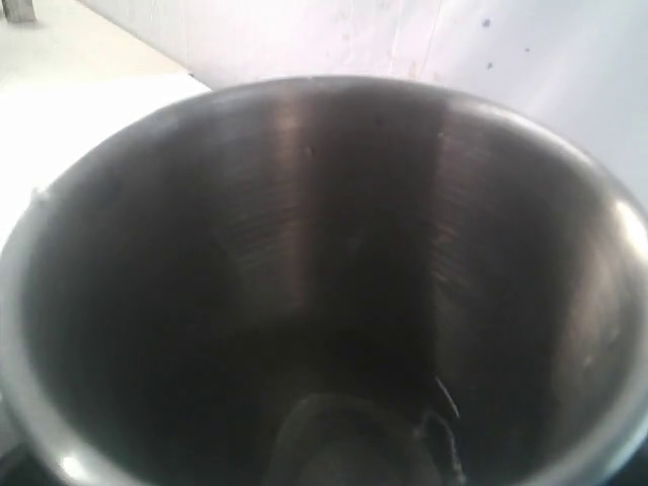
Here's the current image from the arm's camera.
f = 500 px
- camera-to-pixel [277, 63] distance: 88 centimeters
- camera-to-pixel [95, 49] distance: 117 centimeters
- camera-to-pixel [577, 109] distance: 53 centimeters
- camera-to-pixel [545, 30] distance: 53 centimeters
